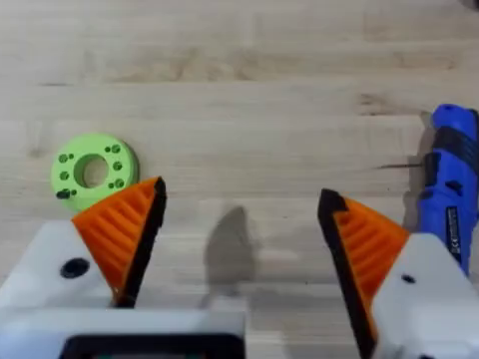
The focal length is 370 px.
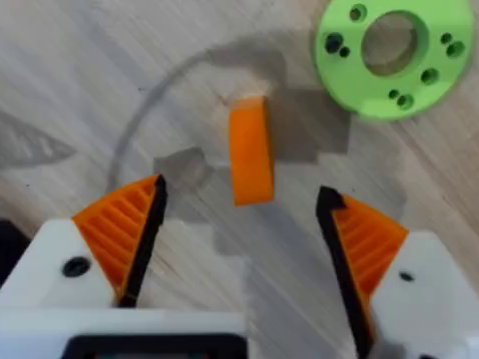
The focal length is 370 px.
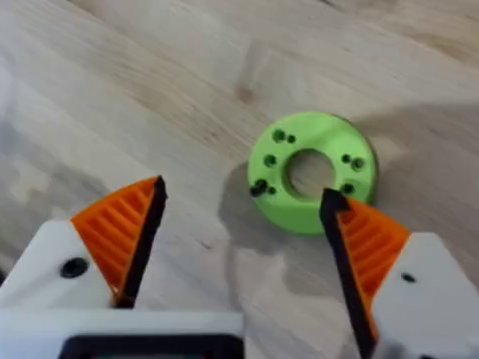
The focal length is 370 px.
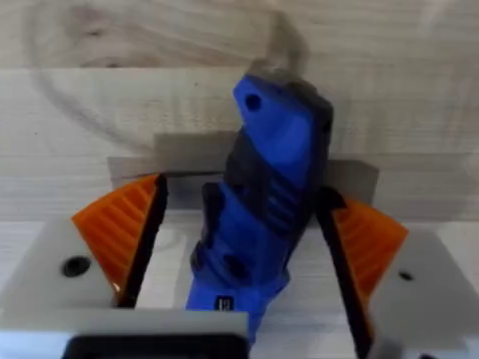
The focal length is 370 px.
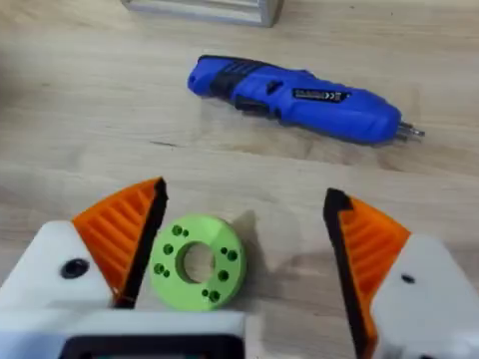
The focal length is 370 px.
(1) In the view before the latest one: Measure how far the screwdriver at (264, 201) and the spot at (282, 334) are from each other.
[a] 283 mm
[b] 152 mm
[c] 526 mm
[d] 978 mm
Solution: [b]
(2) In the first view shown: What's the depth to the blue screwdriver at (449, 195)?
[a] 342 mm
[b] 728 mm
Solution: [a]
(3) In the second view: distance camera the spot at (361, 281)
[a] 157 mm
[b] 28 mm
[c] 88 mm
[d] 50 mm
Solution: [a]
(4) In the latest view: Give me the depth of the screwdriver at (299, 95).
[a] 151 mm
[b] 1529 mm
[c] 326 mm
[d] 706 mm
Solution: [c]
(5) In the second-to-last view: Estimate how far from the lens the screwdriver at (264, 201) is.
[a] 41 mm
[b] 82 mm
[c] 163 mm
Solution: [c]
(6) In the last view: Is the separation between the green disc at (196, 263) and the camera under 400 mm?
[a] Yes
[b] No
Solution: [a]
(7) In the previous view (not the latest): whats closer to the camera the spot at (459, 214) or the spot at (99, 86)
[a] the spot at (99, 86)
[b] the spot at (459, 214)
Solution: [a]
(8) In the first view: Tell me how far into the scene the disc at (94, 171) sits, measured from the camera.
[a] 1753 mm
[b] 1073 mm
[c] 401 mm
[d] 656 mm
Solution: [c]
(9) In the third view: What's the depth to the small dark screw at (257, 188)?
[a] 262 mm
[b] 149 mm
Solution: [a]
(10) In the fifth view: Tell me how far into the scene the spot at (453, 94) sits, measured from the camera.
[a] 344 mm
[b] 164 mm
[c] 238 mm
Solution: [a]
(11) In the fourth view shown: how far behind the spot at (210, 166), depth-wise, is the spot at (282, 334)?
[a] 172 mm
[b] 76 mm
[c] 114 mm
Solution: [b]
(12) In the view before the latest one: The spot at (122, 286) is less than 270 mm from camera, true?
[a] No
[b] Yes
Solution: [b]
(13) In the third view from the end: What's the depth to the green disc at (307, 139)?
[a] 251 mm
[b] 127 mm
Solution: [a]
